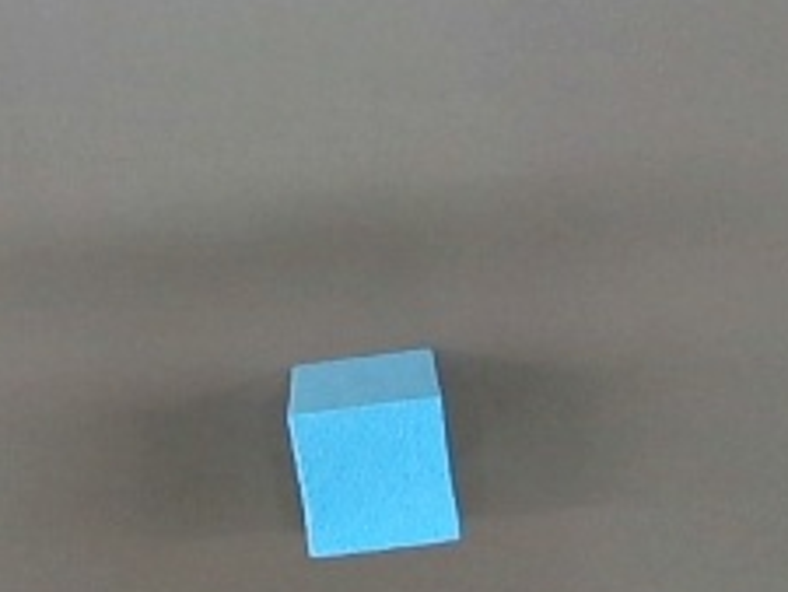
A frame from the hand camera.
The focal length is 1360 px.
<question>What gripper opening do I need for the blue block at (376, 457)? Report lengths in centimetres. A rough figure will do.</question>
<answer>6 cm</answer>
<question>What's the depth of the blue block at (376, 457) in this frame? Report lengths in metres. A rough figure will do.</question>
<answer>0.52 m</answer>
